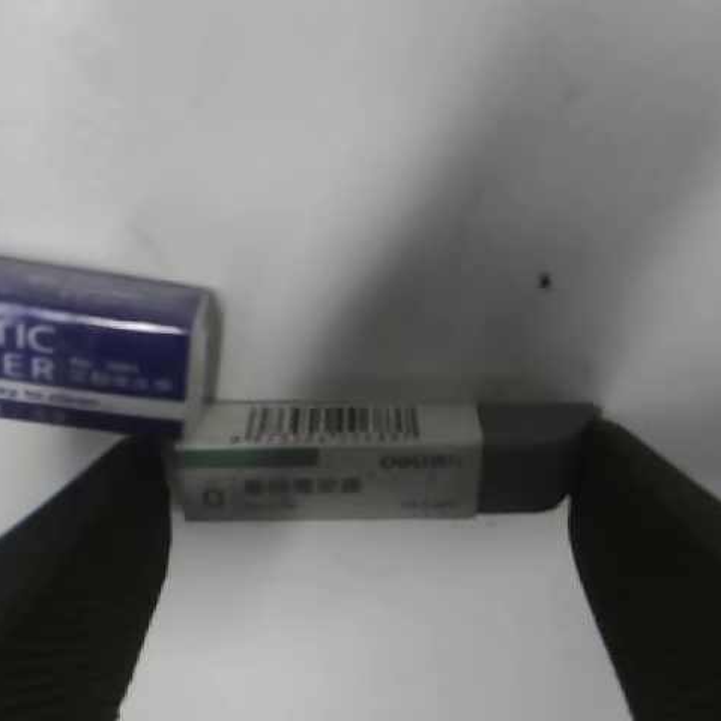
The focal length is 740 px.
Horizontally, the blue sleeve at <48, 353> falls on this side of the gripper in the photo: left
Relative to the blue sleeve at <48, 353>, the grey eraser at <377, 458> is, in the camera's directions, 44 mm to the right, 16 mm down and 12 mm forward.
